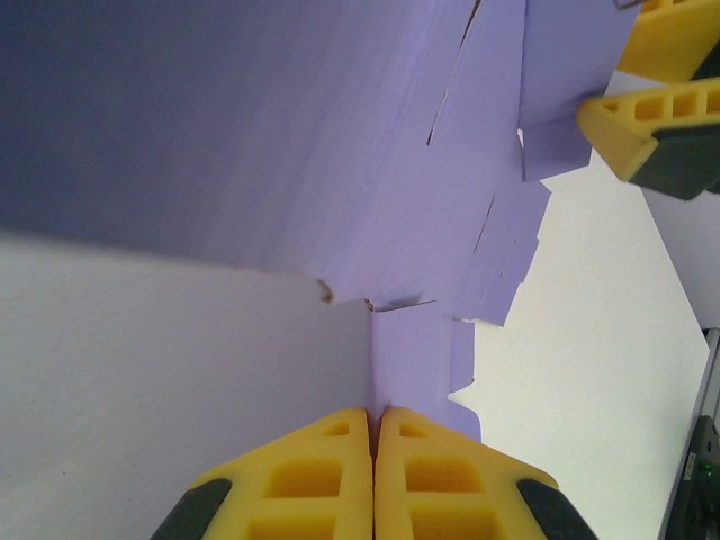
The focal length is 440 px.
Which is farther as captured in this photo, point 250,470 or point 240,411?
point 240,411

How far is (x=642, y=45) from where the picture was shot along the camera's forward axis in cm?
15.2

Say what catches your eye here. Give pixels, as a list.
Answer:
- paper box (281, 135)

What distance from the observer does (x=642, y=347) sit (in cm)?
44.4

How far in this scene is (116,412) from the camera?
142mm

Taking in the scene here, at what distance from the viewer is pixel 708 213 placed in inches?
23.15

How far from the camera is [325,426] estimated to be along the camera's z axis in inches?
3.21

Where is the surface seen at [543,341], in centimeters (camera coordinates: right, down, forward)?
(13.4, 5.1, 31.4)

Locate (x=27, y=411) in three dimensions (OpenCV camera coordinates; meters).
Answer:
(-0.096, 0.041, 0.128)

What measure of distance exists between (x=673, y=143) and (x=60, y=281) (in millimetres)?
220

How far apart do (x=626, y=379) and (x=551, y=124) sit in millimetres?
310

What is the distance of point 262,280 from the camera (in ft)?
0.62

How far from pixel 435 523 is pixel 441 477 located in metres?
0.01

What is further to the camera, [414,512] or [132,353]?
[132,353]

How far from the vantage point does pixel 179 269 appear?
0.552ft

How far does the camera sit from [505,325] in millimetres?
289

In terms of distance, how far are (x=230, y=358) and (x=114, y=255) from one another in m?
0.06

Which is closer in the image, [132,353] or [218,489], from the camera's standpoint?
[218,489]
